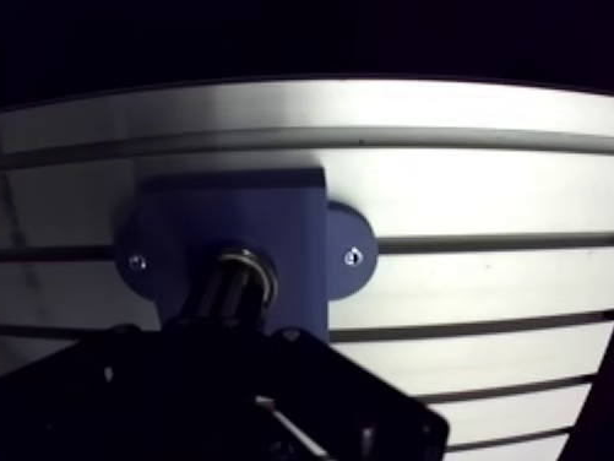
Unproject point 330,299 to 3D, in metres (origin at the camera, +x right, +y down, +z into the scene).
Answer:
(0.010, 0.031, 0.208)

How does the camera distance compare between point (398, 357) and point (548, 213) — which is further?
point (398, 357)

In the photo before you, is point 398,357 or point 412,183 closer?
point 412,183

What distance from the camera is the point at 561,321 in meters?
0.235

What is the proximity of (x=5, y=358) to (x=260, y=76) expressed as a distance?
231mm

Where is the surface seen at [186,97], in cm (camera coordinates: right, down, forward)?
(-4.9, -5.4, 18.2)

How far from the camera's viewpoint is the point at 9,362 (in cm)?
24.5

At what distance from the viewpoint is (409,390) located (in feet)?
0.818

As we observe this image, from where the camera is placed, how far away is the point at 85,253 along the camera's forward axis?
0.216 metres

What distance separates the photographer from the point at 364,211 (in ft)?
0.669

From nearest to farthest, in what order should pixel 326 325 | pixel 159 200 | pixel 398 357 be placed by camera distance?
pixel 159 200
pixel 326 325
pixel 398 357

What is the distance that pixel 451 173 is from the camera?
196 mm

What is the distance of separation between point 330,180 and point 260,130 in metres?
0.036

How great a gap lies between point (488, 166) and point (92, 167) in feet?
0.577

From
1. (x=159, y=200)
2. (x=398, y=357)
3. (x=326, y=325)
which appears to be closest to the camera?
(x=159, y=200)

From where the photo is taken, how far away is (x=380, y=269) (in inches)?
8.48

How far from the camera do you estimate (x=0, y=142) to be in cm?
18.6

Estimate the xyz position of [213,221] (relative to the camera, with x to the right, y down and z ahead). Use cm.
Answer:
(-3.6, -0.4, 17.9)

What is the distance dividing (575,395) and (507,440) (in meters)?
0.056

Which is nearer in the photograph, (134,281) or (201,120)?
(201,120)

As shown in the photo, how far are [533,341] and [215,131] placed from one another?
0.200 m

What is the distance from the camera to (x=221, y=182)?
18.3 cm

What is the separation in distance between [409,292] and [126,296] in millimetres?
139
